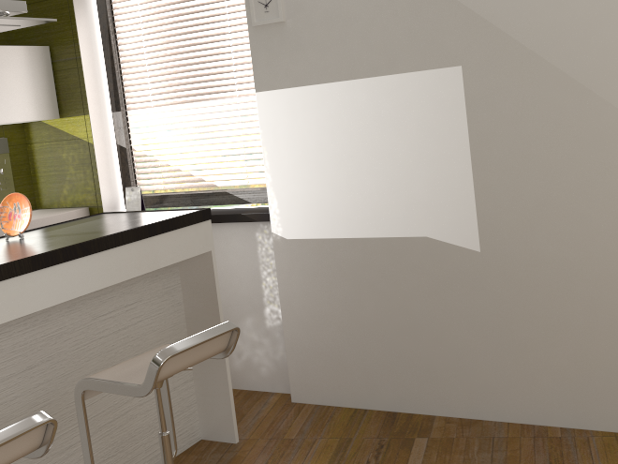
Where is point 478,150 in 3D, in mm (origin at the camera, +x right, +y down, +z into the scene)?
(755, -364, 3689)

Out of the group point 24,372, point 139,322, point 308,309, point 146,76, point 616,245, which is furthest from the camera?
point 146,76

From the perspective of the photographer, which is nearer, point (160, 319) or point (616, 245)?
point (616, 245)

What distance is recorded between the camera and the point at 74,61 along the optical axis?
4.90m

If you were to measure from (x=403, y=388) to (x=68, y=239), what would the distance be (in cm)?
178

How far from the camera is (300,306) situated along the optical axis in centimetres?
431

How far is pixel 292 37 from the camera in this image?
404 centimetres

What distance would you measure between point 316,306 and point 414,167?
0.91 meters

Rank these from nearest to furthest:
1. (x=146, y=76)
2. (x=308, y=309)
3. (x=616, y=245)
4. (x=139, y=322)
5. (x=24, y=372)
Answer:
1. (x=24, y=372)
2. (x=616, y=245)
3. (x=139, y=322)
4. (x=308, y=309)
5. (x=146, y=76)

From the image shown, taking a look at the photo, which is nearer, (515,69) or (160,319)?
(515,69)

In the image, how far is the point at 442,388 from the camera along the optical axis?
4.00 m

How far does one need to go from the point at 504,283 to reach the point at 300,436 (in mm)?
1209

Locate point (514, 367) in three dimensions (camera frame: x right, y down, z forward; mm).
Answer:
(940, 620, 3797)

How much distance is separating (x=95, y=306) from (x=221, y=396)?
83cm

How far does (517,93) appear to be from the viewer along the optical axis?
3555 mm

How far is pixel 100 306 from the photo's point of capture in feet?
11.5

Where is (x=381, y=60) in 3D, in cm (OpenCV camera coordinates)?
(34, -80, 383)

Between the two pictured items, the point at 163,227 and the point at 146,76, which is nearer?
the point at 163,227

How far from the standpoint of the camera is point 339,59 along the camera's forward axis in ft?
12.9

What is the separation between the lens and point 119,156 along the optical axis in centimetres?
507

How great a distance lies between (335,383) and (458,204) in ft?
3.84

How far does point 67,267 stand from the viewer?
10.1ft

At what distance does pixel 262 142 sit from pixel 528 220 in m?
1.40
